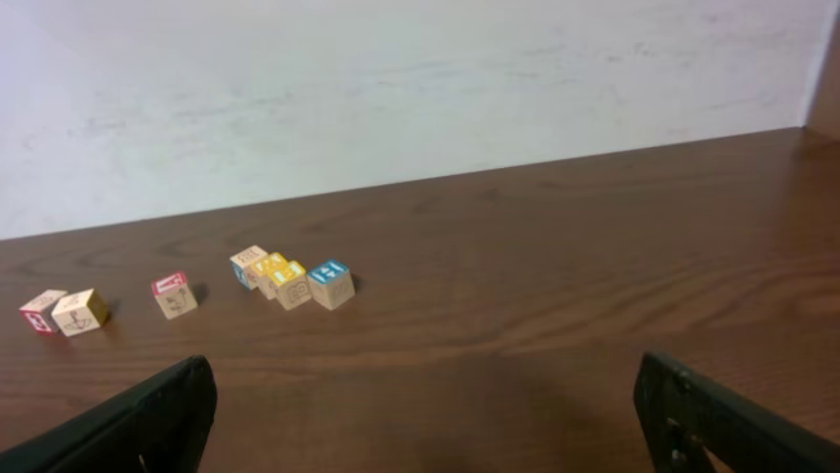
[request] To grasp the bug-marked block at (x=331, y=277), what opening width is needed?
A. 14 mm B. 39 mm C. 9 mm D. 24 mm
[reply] B
